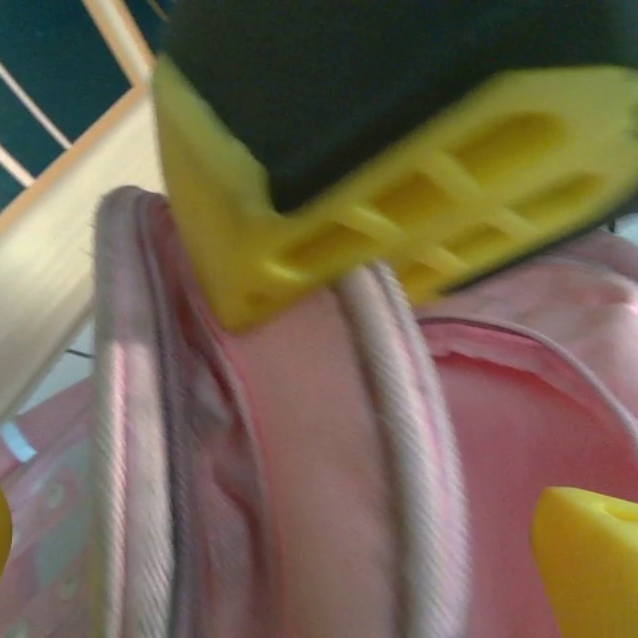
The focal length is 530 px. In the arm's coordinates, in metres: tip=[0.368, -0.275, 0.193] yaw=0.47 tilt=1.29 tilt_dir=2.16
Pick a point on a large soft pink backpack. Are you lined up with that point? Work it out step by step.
Large soft pink backpack: pixel (331, 471)
Spot straight below the gripper: (270, 513)
Gap right in the image: about 0.017 m
Gap up in the image: about -0.006 m (as if seen from straight overhead; perspective puts the point's pixel above the landing spot)
Image right, in the arm's axes = (cos(yaw), sin(yaw)) = (cos(0.47), sin(0.47)) = (0.892, 0.453)
Image up, in the arm's axes = (-sin(yaw), cos(yaw)) = (-0.453, 0.892)
Move = gap right * image right + gap up * image up = 0.017 * (0.892, 0.453) + (-0.006) * (-0.453, 0.892) = (0.018, 0.002) m
New position = tip + move = (0.368, -0.275) + (0.018, 0.002) = (0.386, -0.273) m
Distance to move = sqrt(0.018^2 + 0.002^2) = 0.018 m
Lined up (within 0.02 m)? 0.018 < 0.02, so yes
